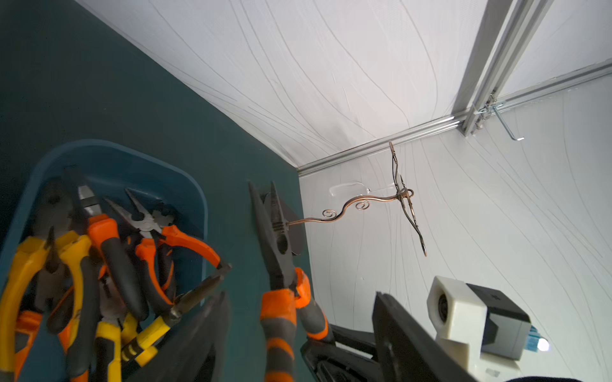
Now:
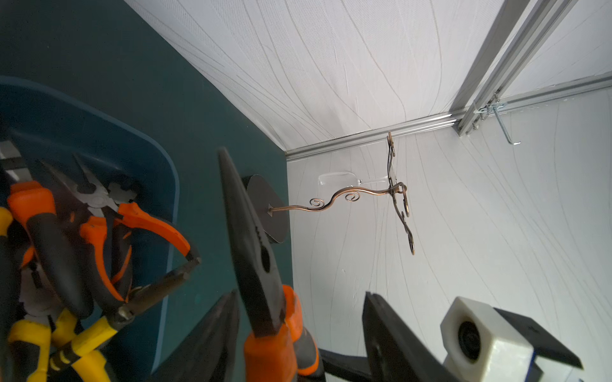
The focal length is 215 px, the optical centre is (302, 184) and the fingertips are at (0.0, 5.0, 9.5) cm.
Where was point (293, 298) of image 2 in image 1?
[302, 274]
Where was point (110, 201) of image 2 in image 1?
[155, 225]
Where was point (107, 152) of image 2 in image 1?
[150, 186]
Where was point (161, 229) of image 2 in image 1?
[195, 245]
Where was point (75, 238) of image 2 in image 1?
[132, 256]
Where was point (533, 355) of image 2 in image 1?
[487, 313]
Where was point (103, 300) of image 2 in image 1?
[157, 304]
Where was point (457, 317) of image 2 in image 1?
[437, 292]
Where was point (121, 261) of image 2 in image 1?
[167, 274]
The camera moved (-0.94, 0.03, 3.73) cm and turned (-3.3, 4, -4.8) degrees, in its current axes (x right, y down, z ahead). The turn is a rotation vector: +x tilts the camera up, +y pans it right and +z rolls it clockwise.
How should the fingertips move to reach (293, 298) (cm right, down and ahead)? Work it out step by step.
Match in image 1: (302, 274)
Lens distortion: small, but non-square pixels can throw off triangulation
Depth by eye ≈ 9.8 cm
Right of the camera ≈ -0.4 cm
Down from the camera ≈ 4.9 cm
From the fingertips = (right, down, depth) − fingertips = (-0.4, 4.9, 9.8) − (0.0, 5.0, 9.5) = (-0.4, -0.1, 0.3) cm
Would the fingertips close on that exact spot? yes
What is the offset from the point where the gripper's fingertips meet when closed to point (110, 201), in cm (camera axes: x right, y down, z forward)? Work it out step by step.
Match in image 1: (155, 225)
Lens distortion: small
Without the rotation = (155, 225) rotated by (3.3, -4, 4.8) degrees = (131, 201)
Parallax in x = 131 − 110 = 21 px
Pixels from centre = 131 − 302 = -171 px
Depth = (focal length × move right − pixels from centre × move ahead) ÷ parallax = (215 × (-0.94) − (-171) × 3.73) ÷ 21 = (-202.1 − (-637.83)) ÷ 21 = 435.73 ÷ 21 = 20.7 cm
Right of the camera ≈ -18.6 cm
Down from the camera ≈ 1.5 cm
From the fingertips = (right, down, depth) − fingertips = (-18.6, 1.5, 20.7) − (0.0, 5.0, 9.5) = (-18.6, -3.5, 11.2) cm
Would the fingertips close on that exact spot? no
